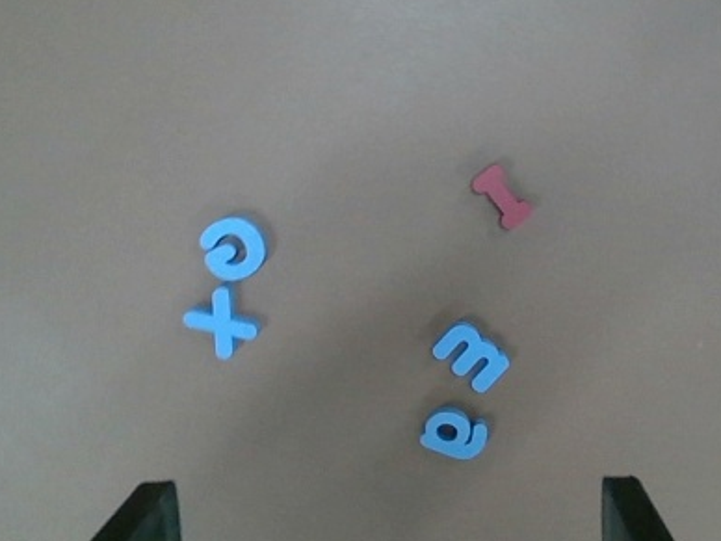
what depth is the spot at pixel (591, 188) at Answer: 35.3 cm.
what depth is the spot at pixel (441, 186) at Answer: 36.0 cm.
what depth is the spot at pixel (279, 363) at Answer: 39.0 cm.
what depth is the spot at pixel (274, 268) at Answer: 37.8 cm.
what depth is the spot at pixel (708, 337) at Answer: 36.7 cm.
